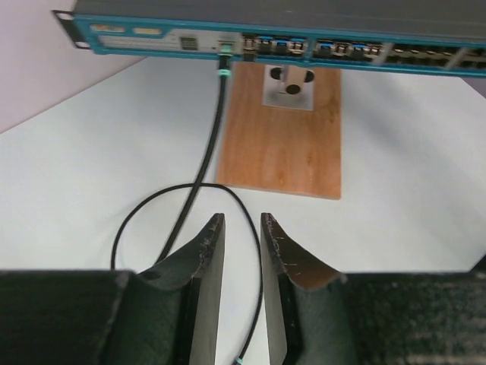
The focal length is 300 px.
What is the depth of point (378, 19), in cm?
25.6
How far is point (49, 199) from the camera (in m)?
0.501
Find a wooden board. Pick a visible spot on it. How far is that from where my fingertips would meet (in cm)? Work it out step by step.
Where the fingertips would meet: pixel (241, 220), depth ≈ 14.9 cm
Wooden board: pixel (282, 150), depth ≈ 54.6 cm
Ahead = object depth - fingertip depth = 54.6 - 14.9 = 39.7 cm
Right of the fingertips ≈ 7.0 cm
Down from the fingertips ≈ -8.1 cm
Total distance = sqrt(ahead^2 + right^2 + down^2) = sqrt(39.7^2 + 7.0^2 + (-8.1)^2) = 41.1 cm
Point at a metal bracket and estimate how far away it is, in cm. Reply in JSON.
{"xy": [64, 18], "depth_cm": 25.8}
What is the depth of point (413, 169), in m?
0.556
